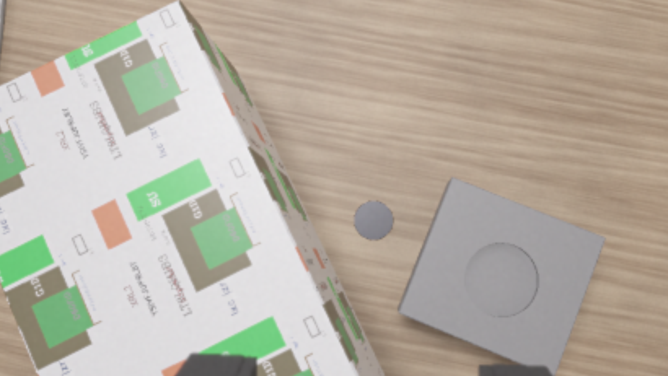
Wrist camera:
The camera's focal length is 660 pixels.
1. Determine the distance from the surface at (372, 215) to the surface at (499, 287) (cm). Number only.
6.9
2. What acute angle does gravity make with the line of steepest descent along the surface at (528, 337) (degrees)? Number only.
90
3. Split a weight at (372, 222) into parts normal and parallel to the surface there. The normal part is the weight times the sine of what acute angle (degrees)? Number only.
90
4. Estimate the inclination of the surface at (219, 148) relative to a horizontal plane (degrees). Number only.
0
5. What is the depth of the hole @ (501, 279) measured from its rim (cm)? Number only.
0.3
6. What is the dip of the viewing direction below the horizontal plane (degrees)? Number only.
82
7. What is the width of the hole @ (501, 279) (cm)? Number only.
3.2
